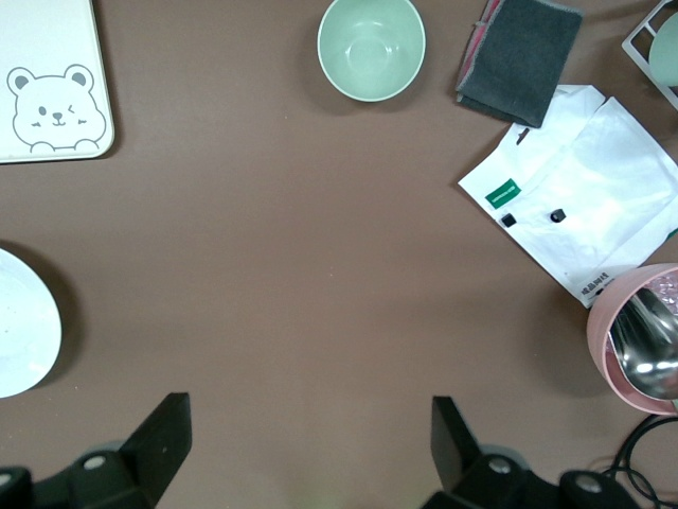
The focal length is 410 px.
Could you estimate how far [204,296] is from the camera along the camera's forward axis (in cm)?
57.1

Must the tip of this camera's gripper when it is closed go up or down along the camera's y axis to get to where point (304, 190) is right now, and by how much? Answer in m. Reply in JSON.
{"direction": "up", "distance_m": 0.147}

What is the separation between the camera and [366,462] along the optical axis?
2.090 feet

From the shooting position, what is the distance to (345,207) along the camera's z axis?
0.548 m

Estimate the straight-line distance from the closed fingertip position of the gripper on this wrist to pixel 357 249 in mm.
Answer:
404

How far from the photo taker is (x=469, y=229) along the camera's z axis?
0.557 metres

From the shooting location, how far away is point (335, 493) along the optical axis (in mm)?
649

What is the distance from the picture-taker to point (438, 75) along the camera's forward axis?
51.2 cm

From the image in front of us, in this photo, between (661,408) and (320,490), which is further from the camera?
(320,490)

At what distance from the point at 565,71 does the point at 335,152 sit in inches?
12.15

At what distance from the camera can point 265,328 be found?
1.915 feet

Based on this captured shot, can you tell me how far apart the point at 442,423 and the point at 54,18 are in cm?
61.8

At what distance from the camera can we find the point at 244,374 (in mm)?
599

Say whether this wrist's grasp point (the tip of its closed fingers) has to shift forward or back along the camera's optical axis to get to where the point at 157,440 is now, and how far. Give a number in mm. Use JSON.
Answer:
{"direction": "back", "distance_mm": 42}

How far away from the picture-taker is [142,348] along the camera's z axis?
0.587 metres

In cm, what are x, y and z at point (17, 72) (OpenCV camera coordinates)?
(-39.8, -22.5, 49.9)

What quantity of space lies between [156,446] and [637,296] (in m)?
0.599

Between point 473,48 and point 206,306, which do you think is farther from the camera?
point 206,306

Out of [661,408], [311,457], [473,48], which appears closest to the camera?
[473,48]

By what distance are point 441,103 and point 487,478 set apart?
497 mm

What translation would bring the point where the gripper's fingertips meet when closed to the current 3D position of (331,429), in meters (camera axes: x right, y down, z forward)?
(-0.006, 0.205, 0.459)

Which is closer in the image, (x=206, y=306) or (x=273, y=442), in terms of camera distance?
(x=206, y=306)

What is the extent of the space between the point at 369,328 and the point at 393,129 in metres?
0.273

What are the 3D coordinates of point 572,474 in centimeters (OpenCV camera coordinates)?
(5.7, 5.4, 10.0)

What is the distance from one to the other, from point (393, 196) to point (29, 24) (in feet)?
1.603

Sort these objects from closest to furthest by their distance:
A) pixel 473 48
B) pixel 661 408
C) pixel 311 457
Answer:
pixel 473 48, pixel 661 408, pixel 311 457

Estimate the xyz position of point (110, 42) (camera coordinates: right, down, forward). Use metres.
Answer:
(-0.283, -0.261, 0.497)
